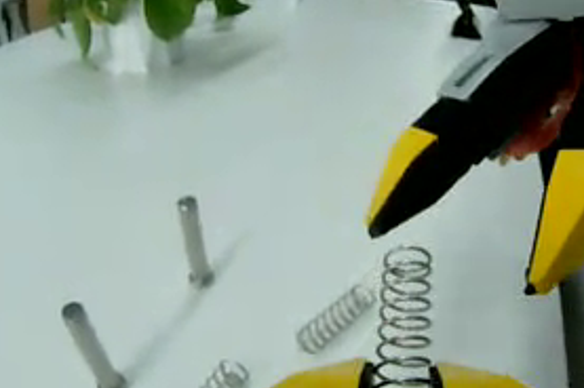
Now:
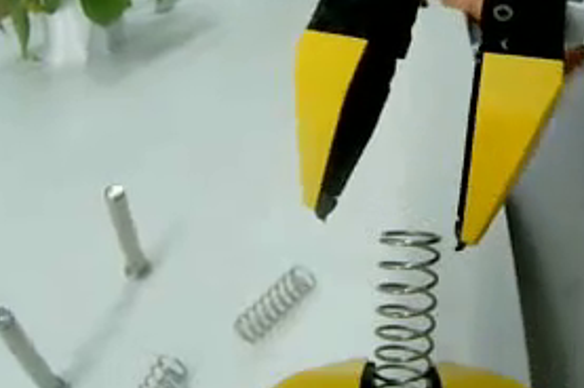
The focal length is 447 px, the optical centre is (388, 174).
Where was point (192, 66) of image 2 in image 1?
[254, 86]
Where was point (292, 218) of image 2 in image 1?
[356, 236]
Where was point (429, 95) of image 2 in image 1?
hidden
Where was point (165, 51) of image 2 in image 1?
[226, 69]
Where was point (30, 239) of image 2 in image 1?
[92, 240]
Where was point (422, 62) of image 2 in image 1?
hidden
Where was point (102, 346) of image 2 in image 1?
[164, 347]
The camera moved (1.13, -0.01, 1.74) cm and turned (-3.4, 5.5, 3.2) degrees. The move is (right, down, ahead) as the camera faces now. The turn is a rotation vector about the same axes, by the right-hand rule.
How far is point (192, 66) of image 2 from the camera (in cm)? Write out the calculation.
Same point in image 1: (254, 86)
Lens distortion: too large to triangulate
Estimated depth: about 52.1 cm
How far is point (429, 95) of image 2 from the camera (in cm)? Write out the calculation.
Same point in image 1: hidden, so can't triangulate
Estimated depth: about 50.1 cm
